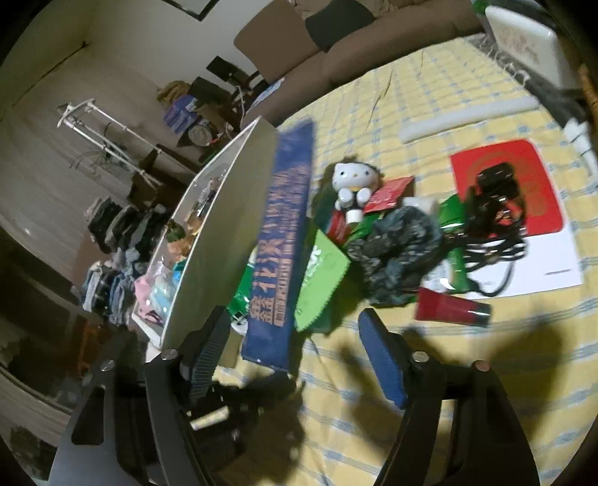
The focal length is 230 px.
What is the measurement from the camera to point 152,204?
1106 millimetres

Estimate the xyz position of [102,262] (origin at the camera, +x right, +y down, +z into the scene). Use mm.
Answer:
(-1015, 79, 908)

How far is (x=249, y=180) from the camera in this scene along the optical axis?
33.0cm

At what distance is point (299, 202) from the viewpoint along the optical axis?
0.214 meters

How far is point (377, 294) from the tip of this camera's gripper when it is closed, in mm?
67

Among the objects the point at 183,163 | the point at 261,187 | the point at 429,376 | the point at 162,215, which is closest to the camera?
the point at 429,376

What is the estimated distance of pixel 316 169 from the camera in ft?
1.120

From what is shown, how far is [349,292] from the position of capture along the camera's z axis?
7.81 inches

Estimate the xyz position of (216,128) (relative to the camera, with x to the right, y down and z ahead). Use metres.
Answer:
(-0.662, -1.030, 1.713)

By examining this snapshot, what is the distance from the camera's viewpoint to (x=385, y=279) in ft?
0.514

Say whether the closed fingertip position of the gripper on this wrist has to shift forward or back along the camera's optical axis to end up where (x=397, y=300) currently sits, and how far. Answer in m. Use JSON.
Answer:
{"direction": "forward", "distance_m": 0.025}

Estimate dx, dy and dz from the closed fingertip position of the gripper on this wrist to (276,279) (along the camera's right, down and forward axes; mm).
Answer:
(-16, -9, 75)

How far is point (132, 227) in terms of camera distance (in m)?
1.072

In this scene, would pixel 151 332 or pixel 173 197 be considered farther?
pixel 173 197

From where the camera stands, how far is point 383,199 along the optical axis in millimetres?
181

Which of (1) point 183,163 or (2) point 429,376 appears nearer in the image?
(2) point 429,376

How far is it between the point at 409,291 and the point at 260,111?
124.2 centimetres

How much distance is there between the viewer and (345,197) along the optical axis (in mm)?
209

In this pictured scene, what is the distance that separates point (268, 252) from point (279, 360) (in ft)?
0.329

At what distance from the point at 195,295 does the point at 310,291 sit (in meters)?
0.137

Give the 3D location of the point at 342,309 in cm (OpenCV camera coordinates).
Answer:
(4.3, 5.4, 19.5)

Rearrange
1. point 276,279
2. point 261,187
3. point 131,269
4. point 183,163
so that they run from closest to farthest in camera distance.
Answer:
point 276,279 → point 261,187 → point 131,269 → point 183,163

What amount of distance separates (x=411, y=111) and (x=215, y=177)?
0.458 metres

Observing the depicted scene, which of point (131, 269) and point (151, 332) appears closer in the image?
point (151, 332)

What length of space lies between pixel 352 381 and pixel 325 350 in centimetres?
4.0

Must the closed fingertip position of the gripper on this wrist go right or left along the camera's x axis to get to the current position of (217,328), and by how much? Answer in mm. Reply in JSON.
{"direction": "left", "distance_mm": 36}

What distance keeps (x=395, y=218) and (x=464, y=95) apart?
231 mm
